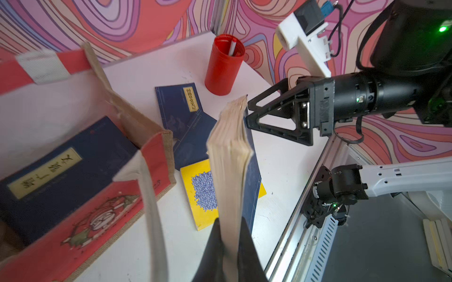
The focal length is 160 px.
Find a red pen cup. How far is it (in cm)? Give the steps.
Location: (225, 65)
Endpoints: (209, 61), (239, 69)
Apparent size = √((239 - 209)² + (69 - 61)²) = 31 px
Real size ≈ 10.0 cm
Distance from the camera = focal length · real size / apparent size = 160 · 10.0 / 31 = 51.6 cm
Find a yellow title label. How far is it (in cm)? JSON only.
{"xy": [190, 97], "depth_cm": 53.8}
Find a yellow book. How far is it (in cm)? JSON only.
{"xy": [196, 174], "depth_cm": 40.6}
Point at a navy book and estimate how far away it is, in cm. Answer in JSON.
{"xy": [43, 193], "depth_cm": 26.0}
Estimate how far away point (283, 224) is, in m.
0.438
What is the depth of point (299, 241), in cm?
43.0
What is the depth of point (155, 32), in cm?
59.4
